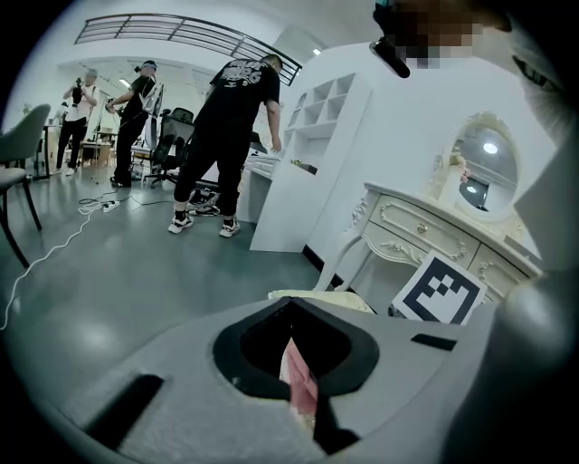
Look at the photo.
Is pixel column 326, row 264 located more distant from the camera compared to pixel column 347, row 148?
No
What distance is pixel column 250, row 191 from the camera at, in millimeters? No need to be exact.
1451 mm
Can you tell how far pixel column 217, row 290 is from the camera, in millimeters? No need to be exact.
634 mm
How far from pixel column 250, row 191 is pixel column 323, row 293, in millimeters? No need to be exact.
1389 mm
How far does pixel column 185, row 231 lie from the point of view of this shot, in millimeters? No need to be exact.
951 mm
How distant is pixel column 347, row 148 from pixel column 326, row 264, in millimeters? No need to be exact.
1057 mm
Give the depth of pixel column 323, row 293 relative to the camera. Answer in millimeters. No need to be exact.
290 mm
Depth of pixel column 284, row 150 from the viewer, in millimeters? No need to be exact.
1653 mm
